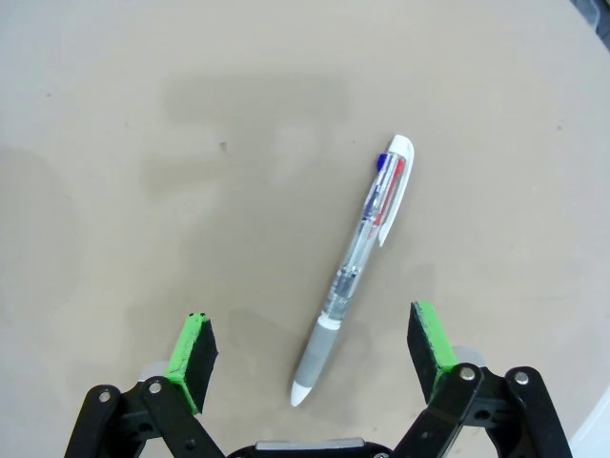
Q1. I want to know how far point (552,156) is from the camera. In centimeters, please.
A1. 16.8 cm

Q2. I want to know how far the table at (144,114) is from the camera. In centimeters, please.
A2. 12.8 cm

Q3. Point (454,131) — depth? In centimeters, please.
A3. 15.3 cm

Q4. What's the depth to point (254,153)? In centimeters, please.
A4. 14.0 cm

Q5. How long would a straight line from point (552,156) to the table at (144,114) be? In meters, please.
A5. 0.220 m

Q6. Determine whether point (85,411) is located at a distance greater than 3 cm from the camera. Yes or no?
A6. yes

